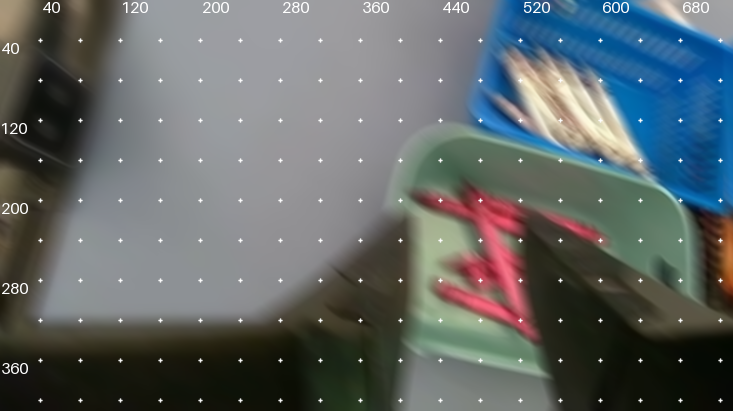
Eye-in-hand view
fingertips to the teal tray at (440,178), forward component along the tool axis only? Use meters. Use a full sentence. The axial distance from the jaws to the teal tray at (440,178) is 0.145 metres.
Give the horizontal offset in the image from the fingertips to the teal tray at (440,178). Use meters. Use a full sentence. The horizontal offset in the image from the tool tip to the teal tray at (440,178) is 0.003 metres to the left.
